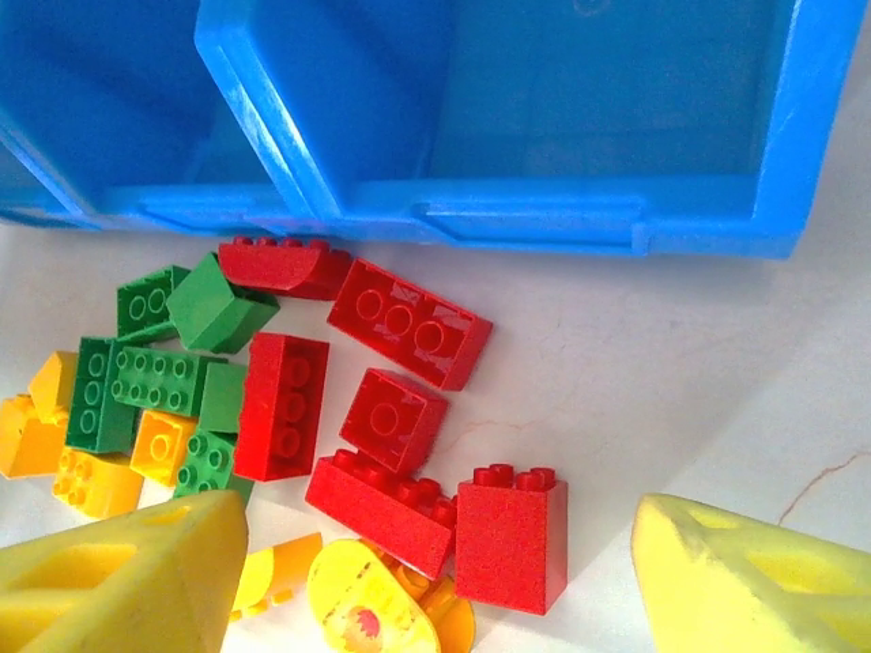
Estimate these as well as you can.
In a left-right flipped copy of this picture, which side would the green lego at [215, 313] be on relative to the red two-stud brick at [512, 520], left or right? Format: JSON Answer: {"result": "right"}
If you cut the photo vertically between the red two-stud brick at [512, 520] and the green brick at [101, 427], would the green brick at [101, 427] be on the right-hand piece? Format: JSON Answer: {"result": "no"}
